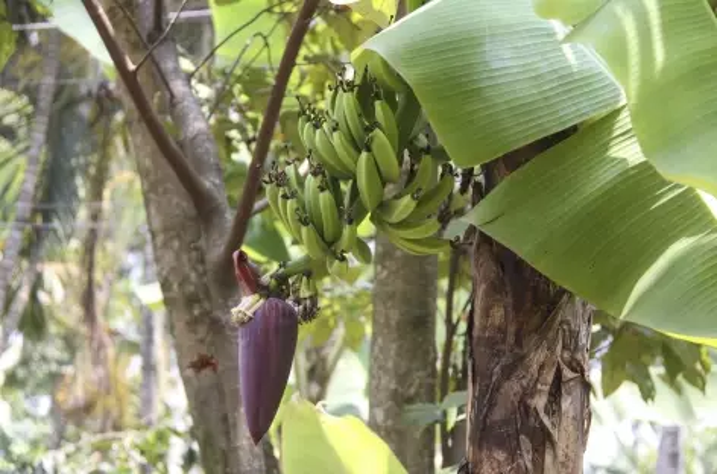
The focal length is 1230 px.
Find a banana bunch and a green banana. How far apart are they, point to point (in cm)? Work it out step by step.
Banana bunch: at (359, 178), depth ≈ 229.7 cm
Green banana: at (368, 181), depth ≈ 228.6 cm
Difference in the image plane ≈ 1.8 cm
Depth difference = 229.7 - 228.6 = 1.1 cm
Straight-line distance = √(difference in the image plane² + depth difference²) = √(1.8² + 1.1²) = 2.1 cm
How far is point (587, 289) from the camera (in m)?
2.06
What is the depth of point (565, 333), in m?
2.28
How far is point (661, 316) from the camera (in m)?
1.96
